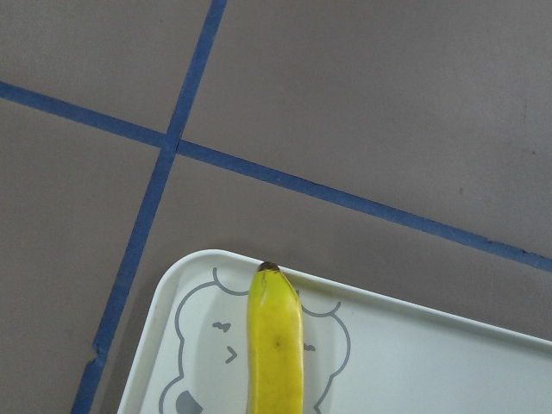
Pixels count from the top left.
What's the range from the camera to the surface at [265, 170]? Roughly 10.5in.
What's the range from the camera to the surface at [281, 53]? Roughly 11.1in.
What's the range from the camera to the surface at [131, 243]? Roughly 9.7in.
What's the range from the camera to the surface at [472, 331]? Roughly 10.9in.
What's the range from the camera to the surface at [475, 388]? Roughly 10.8in.
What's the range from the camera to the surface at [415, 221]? Roughly 11.1in.
